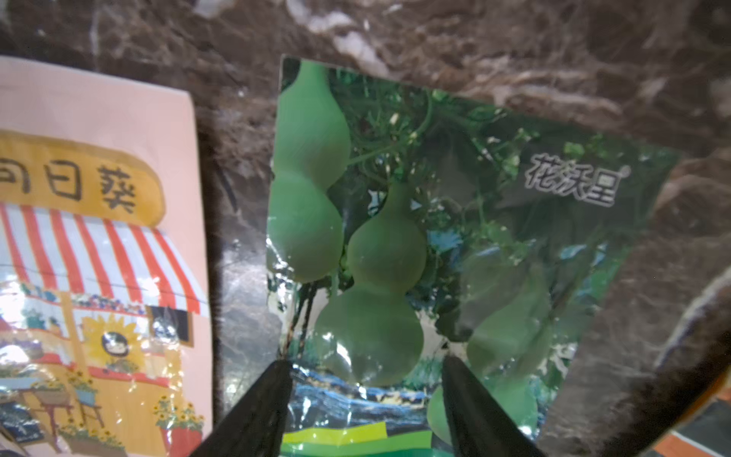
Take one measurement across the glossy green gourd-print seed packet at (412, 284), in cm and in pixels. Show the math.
Real size ≈ 11.3 cm
Opposite edges: (268, 251), (587, 324)
Size in pixels = √((587 − 268)² + (324 − 251)²) = 327 px
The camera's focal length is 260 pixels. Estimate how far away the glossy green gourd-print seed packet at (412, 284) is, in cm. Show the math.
Distance from the camera = focal length × real size ÷ size in pixels = 260 × 11.3 ÷ 327 = 9.0 cm
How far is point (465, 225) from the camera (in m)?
0.081
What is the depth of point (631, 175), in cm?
7.5
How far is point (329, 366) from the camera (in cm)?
10.0
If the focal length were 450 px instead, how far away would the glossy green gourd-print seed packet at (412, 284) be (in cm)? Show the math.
Distance from the camera = focal length × real size ÷ size in pixels = 450 × 11.3 ÷ 327 = 15.6 cm
